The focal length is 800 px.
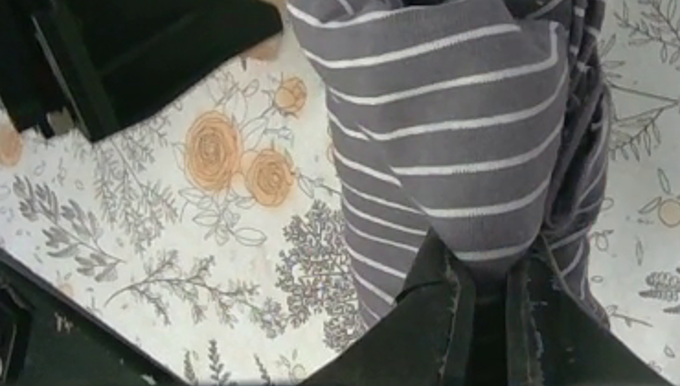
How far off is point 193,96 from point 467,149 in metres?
0.32

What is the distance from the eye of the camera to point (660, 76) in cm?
26.5

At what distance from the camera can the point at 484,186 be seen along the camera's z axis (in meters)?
0.12

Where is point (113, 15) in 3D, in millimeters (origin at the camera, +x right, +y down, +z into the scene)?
(-72, -59, 275)

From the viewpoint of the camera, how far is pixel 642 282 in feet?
0.89

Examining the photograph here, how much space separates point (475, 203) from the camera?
11.6cm

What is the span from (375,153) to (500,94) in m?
0.03

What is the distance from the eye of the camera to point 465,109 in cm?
11.4

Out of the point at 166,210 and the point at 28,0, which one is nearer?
the point at 28,0

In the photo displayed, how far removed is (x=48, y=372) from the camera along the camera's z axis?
496 millimetres

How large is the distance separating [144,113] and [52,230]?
22.8 centimetres

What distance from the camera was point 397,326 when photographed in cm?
9.6

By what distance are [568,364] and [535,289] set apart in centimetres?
2.5

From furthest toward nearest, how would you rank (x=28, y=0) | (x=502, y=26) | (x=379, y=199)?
(x=28, y=0), (x=379, y=199), (x=502, y=26)

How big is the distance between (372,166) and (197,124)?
295 mm

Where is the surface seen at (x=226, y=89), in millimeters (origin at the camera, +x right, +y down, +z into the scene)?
(-53, -51, 404)

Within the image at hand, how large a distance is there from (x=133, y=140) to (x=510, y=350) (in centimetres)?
38.7

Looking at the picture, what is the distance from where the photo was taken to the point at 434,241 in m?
0.13

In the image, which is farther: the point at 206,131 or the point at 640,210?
the point at 206,131

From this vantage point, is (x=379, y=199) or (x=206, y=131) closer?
(x=379, y=199)

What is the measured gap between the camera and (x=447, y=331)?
0.304ft

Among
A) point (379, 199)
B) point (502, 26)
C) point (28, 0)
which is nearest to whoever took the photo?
point (502, 26)

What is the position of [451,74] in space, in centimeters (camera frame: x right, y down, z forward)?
(1.6, -1.7, 11.4)
